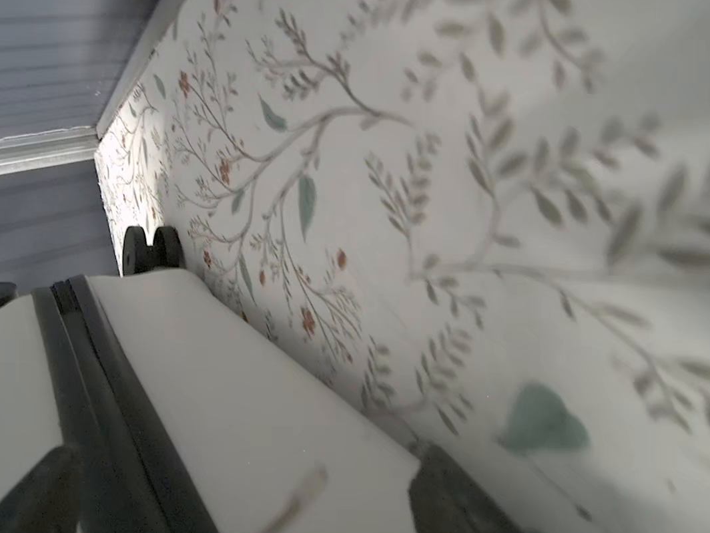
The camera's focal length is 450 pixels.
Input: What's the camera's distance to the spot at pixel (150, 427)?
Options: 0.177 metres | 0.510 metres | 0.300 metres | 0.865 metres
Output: 0.177 metres
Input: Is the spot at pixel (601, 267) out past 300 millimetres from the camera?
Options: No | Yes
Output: No
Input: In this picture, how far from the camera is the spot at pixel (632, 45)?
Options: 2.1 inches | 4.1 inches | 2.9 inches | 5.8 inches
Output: 4.1 inches
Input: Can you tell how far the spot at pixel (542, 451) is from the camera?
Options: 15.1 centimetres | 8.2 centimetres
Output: 15.1 centimetres
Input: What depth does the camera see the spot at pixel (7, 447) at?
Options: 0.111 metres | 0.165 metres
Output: 0.165 metres
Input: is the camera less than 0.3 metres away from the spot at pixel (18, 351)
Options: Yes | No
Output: Yes
